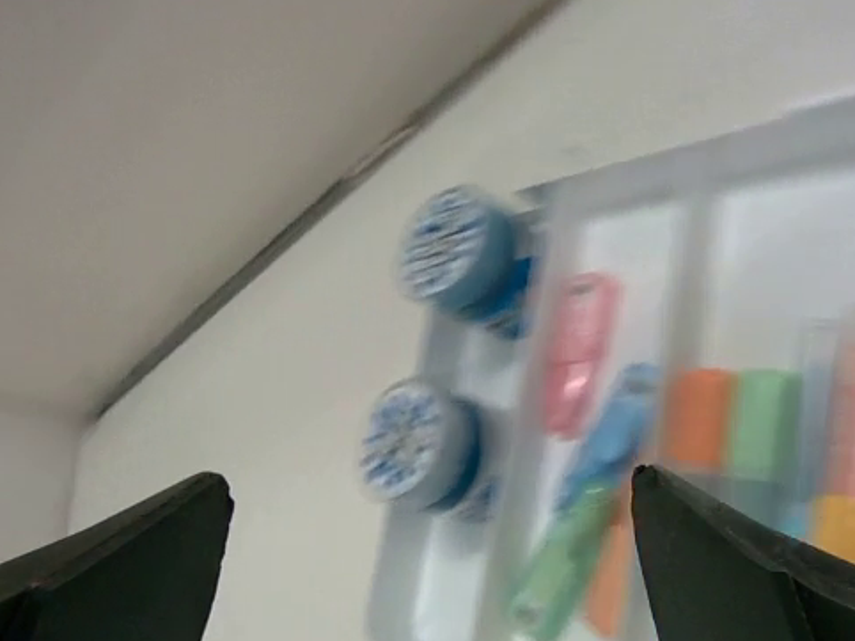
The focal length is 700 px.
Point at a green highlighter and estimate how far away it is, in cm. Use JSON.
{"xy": [550, 585], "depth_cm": 33.4}
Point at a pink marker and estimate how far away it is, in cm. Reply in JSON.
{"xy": [579, 345], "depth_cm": 35.8}
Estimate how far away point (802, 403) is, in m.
0.265
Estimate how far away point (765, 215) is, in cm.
31.1
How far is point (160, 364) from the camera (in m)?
0.824
